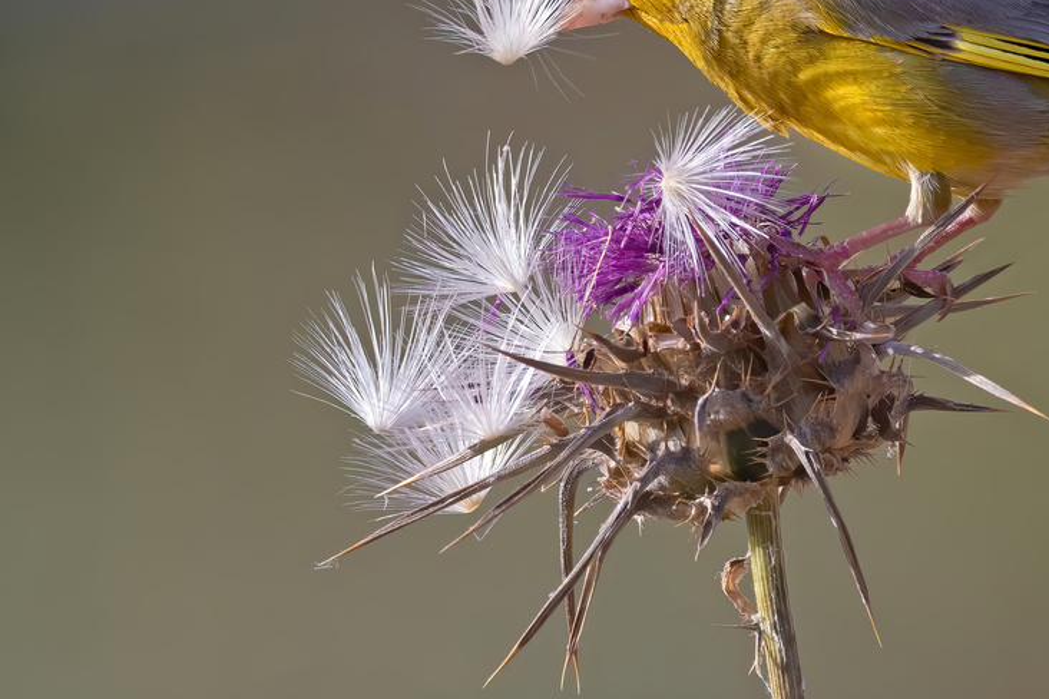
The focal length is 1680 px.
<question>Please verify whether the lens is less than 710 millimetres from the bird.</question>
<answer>Yes.</answer>
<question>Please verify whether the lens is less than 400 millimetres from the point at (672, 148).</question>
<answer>Yes.</answer>
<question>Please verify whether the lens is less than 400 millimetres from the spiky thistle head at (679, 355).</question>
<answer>Yes.</answer>
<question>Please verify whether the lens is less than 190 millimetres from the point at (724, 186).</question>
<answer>No.</answer>
